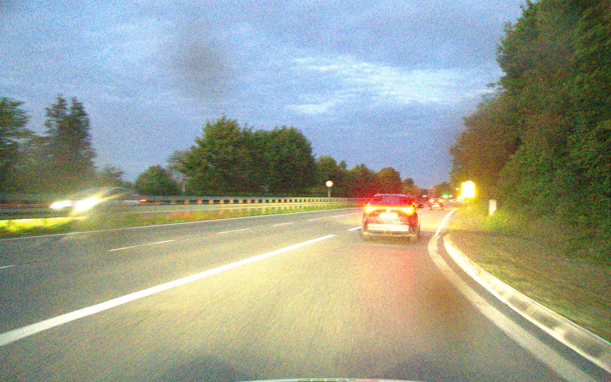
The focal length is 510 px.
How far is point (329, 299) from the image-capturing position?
7.40m

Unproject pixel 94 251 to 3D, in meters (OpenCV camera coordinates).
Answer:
(-4.92, 1.39, 11.69)

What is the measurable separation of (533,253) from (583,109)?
252 inches

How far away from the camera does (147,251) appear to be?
12206 mm

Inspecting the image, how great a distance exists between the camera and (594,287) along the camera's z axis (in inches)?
345

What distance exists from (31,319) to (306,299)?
11.3 feet

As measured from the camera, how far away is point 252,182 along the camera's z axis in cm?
7909

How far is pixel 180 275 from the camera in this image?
9.04 meters

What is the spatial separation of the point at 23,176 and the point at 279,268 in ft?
162

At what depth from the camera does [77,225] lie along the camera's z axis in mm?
18510

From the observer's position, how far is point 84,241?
1391 cm

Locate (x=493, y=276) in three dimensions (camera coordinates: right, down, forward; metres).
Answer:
(3.26, 1.50, 9.17)

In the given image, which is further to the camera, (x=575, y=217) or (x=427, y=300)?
(x=575, y=217)

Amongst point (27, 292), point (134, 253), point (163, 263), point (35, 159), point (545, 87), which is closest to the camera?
point (27, 292)

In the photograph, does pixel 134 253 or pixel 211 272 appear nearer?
pixel 211 272

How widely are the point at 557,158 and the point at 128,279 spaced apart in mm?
16751

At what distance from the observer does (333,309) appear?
6791 mm

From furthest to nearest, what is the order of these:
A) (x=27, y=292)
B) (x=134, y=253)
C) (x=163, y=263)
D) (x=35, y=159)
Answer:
(x=35, y=159)
(x=134, y=253)
(x=163, y=263)
(x=27, y=292)

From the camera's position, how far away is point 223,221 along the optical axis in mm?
24165

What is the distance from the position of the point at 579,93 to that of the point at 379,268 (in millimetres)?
10507

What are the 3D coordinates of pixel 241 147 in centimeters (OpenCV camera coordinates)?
(-948, -530, 7019)

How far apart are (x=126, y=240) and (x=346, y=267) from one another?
6.96 meters

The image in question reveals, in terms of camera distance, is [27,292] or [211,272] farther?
[211,272]
